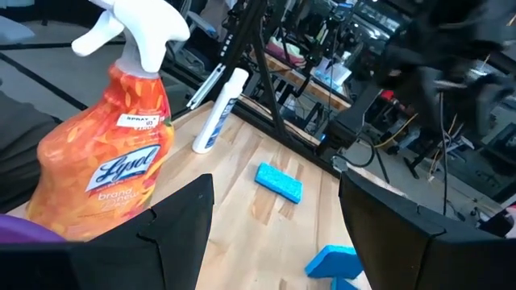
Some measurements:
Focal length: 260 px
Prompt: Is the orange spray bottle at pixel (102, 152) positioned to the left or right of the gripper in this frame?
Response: Left!

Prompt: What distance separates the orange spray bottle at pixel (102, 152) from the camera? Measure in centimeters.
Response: Somewhere near 23.5 centimeters.

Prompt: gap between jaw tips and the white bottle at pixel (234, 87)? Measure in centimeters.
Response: My estimate: 38.2 centimeters.

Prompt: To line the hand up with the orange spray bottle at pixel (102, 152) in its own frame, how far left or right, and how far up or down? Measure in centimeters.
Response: Go 14.9 centimeters left and 3.5 centimeters down.

